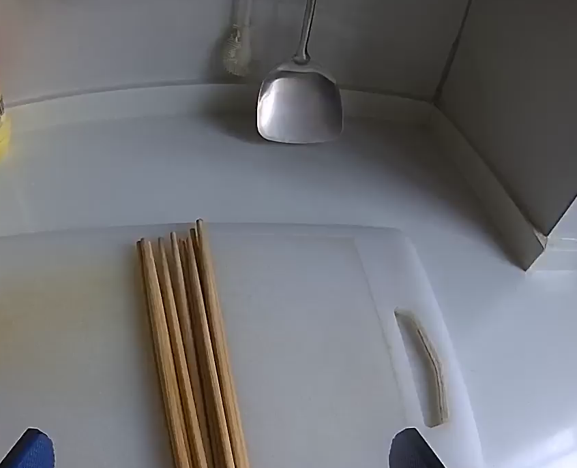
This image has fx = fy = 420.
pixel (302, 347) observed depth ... 11.0in
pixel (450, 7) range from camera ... 18.3in
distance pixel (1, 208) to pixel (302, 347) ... 12.3in
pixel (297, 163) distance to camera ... 17.6in
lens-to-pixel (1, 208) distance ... 13.4in
